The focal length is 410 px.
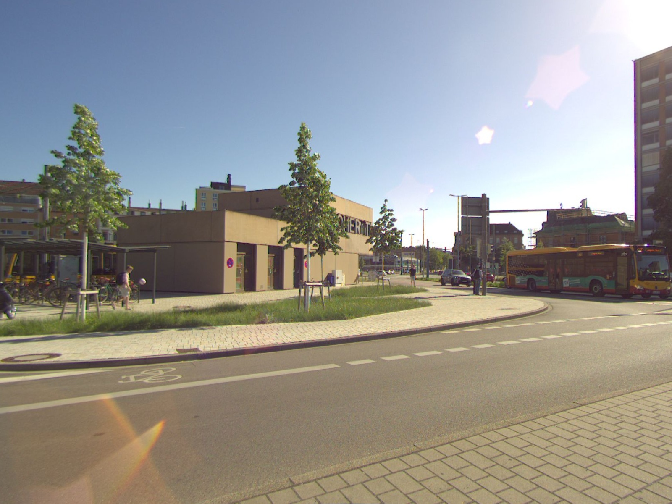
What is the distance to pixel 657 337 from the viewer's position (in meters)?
8.08

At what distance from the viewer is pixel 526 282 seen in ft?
102

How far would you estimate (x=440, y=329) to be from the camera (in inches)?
382

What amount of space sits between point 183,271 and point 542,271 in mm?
24142

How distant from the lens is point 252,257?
2604cm

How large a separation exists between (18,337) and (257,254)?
1735 centimetres

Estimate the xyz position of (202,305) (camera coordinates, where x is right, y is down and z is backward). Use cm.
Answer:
(-553, 215, -1749)

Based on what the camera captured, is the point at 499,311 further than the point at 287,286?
No

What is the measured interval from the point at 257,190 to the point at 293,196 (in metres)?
20.0

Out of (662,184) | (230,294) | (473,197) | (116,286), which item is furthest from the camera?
(662,184)

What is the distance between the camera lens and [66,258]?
24.4 meters

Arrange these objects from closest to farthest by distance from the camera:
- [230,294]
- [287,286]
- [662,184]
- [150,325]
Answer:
[150,325] → [230,294] → [287,286] → [662,184]

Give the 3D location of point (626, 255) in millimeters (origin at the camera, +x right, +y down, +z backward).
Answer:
(16246, 207, -22371)

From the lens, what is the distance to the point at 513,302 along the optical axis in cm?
1674

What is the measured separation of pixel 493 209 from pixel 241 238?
15.9 meters

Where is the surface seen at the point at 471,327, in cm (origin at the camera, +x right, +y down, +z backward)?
(341, 182, -1026)

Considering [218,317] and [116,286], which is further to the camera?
[116,286]

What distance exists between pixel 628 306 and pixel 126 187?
57.7 feet

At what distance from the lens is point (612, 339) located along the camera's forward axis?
788cm

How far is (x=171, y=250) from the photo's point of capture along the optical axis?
2521 cm

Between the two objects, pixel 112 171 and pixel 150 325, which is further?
pixel 112 171

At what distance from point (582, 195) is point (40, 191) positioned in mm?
30019

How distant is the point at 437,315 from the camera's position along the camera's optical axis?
38.8 feet
